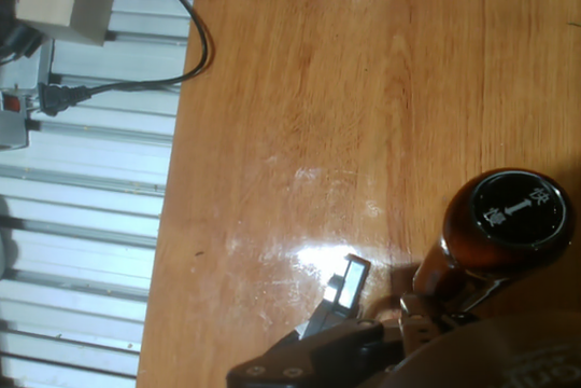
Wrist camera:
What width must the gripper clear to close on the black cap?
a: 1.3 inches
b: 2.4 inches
a
